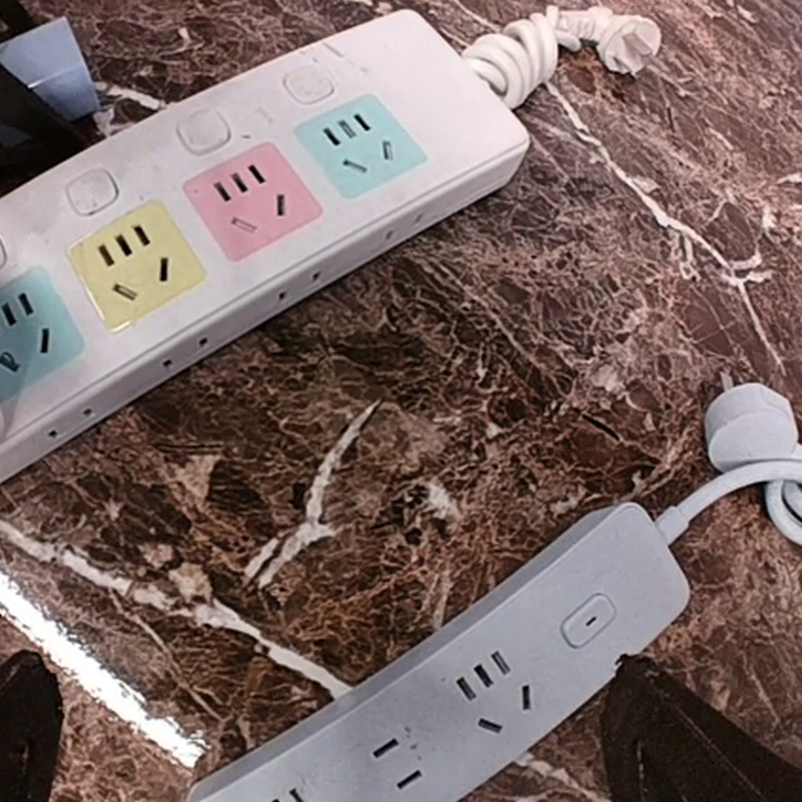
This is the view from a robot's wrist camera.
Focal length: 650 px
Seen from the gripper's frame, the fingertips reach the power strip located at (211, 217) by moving 3.8 centimetres left, 4.6 centimetres up and 13.5 centimetres forward.
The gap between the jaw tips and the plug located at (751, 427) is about 18.7 centimetres.
